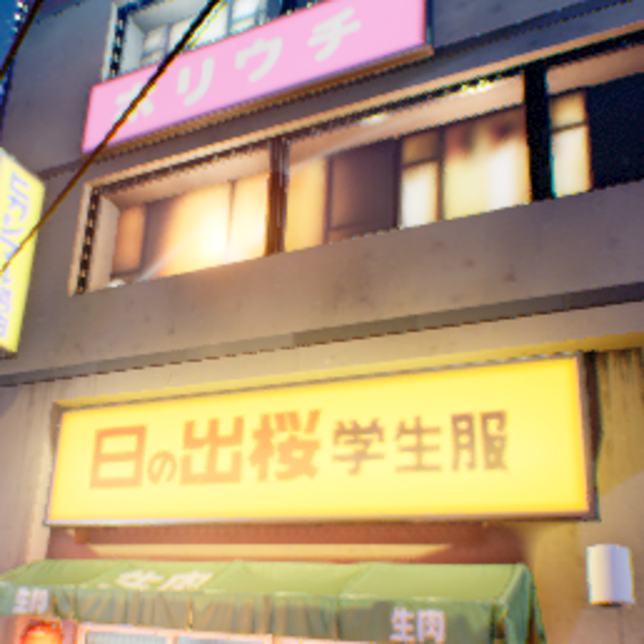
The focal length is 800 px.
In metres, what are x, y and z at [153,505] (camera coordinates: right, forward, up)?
(-1.79, 8.07, -1.93)

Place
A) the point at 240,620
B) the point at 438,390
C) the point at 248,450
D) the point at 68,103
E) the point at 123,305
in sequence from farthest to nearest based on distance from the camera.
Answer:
the point at 68,103 > the point at 123,305 > the point at 248,450 > the point at 438,390 > the point at 240,620

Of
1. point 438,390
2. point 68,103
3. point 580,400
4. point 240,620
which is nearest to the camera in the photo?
point 240,620

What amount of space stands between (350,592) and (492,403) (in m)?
2.10

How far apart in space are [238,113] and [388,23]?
191cm

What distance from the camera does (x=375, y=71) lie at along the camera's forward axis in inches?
351

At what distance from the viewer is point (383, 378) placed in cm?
763

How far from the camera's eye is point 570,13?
8254 millimetres

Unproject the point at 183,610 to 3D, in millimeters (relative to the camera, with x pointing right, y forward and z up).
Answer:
(-1196, 6531, -2461)

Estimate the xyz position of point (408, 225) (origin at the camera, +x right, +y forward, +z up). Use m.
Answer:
(0.84, 8.78, 0.99)

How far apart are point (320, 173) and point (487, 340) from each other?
3.32 metres

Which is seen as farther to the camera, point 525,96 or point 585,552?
point 525,96

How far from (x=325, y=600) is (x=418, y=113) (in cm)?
536

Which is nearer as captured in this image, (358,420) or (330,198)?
(358,420)

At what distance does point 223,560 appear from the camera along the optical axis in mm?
7693

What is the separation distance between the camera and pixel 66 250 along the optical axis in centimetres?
993

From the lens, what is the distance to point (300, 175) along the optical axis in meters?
9.65

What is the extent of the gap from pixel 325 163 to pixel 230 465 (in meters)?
3.79

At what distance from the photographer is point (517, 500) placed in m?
6.73

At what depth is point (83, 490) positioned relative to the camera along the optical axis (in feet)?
27.9

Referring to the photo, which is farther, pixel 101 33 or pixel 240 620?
pixel 101 33

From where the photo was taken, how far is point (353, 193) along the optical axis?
364 inches

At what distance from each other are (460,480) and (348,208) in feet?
11.6
